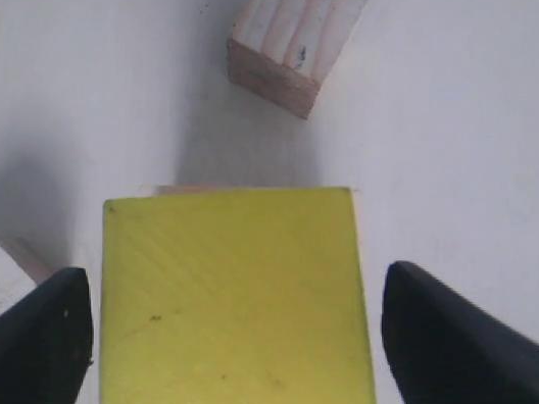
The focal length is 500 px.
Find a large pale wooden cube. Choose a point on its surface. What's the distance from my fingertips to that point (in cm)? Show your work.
Where the fingertips would meet: pixel (238, 302), depth ≈ 12.0 cm
Large pale wooden cube: pixel (290, 34), depth ≈ 23.3 cm
Ahead = object depth - fingertip depth = 23.3 - 12.0 = 11.3 cm
Right of the fingertips ≈ 2.6 cm
Down from the fingertips ≈ -9.2 cm
Distance = √(ahead² + right² + down²) = √(11.3² + 2.6² + (-9.2)²) = 14.8 cm
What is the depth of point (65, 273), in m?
0.11
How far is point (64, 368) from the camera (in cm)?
10.2
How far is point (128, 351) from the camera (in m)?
0.11
